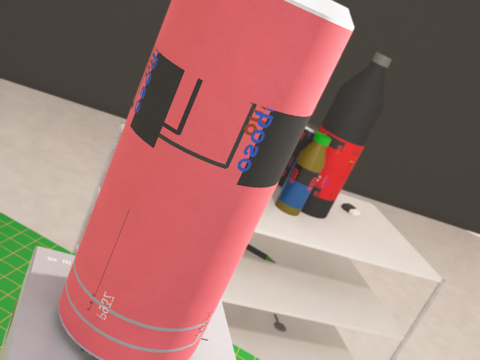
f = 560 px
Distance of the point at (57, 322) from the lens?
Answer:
197 millimeters
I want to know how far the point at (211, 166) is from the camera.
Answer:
159 millimeters
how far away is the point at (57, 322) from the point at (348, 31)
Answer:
137 millimeters
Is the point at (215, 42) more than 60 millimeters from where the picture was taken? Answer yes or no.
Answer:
yes
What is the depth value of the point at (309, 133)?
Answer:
1066 millimeters
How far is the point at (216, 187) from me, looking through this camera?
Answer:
162 millimeters
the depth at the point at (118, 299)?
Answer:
176 millimeters
